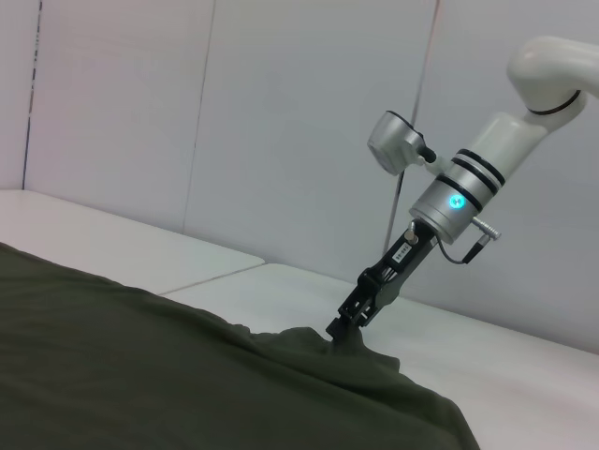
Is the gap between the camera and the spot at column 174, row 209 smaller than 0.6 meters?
No
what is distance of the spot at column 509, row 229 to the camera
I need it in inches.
31.6 inches
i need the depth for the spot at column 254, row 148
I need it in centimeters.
95.9 centimeters
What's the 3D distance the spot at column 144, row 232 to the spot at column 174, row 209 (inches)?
2.8 inches
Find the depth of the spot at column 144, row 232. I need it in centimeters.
99.2 centimeters
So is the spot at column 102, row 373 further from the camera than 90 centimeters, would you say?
No
